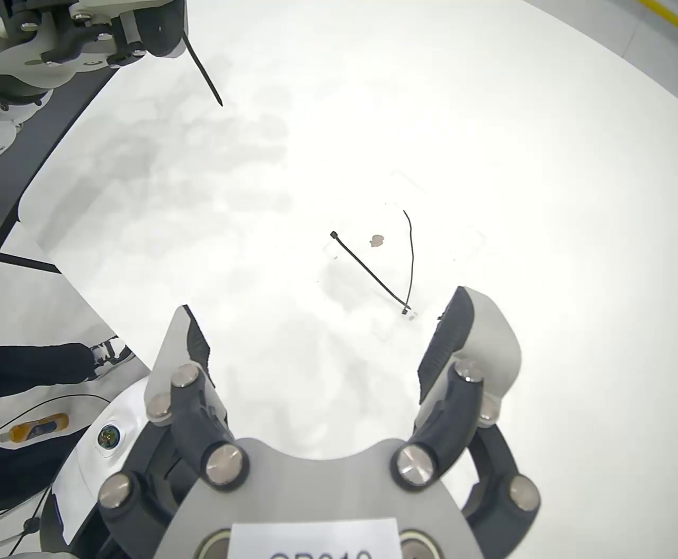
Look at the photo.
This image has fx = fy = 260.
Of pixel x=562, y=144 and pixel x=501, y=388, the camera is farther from pixel x=562, y=144.
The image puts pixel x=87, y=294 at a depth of 10.5 inches.
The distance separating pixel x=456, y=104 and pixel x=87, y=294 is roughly 17.5 inches.
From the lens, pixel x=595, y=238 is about 9.0 inches away.
